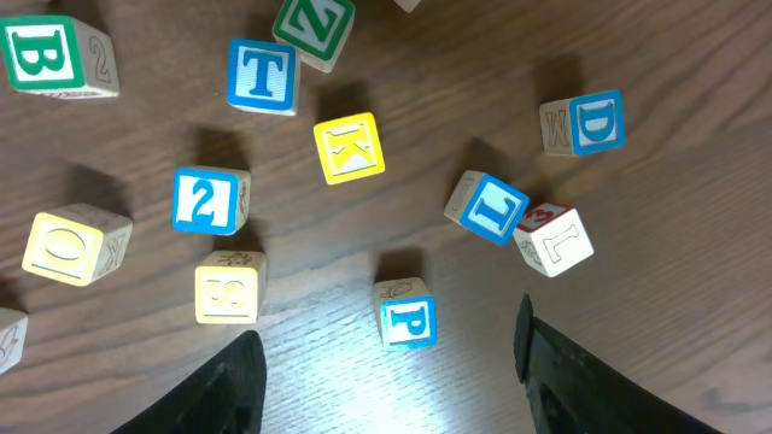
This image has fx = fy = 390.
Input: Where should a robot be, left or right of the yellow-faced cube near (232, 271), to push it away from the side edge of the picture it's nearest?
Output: Left.
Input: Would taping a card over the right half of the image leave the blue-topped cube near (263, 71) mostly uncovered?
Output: Yes.
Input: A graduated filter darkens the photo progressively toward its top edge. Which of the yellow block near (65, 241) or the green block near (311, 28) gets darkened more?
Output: The green block.
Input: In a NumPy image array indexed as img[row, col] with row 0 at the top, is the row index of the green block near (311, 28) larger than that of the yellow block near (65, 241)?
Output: No.
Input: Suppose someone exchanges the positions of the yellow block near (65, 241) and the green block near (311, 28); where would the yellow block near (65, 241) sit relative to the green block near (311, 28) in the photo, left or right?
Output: Right.
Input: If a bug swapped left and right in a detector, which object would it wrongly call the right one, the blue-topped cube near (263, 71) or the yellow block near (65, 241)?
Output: The yellow block.
